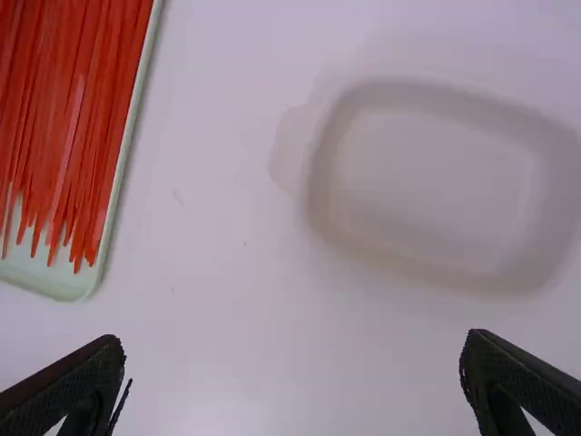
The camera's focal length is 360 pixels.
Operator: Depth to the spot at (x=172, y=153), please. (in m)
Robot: 0.309 meters.
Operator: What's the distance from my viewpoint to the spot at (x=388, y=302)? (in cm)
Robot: 28.7 centimeters.
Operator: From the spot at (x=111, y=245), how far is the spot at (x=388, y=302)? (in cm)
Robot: 24.8 centimeters.
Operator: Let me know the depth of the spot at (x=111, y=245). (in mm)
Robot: 321 millimeters.
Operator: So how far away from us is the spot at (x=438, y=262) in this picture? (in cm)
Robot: 27.7 centimeters.
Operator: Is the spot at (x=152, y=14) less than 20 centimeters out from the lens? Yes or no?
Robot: No.
